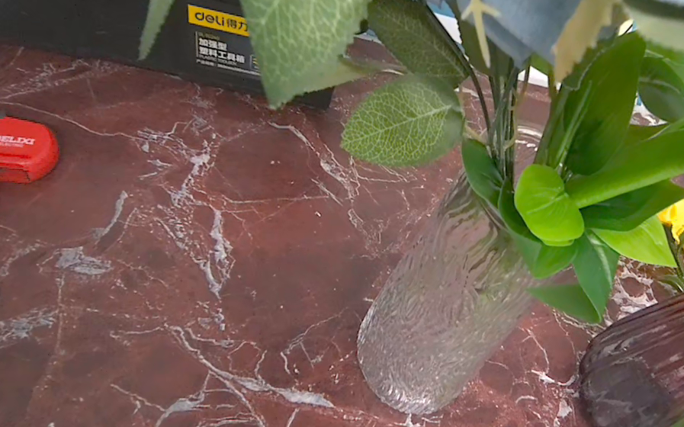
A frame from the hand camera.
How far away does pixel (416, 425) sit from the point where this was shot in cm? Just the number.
35.5

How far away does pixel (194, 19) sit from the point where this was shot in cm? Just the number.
41.6

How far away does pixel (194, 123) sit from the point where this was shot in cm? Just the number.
45.5

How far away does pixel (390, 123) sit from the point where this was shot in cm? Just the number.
19.7

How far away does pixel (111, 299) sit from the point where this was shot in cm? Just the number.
36.6

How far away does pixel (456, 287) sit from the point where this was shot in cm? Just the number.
26.1

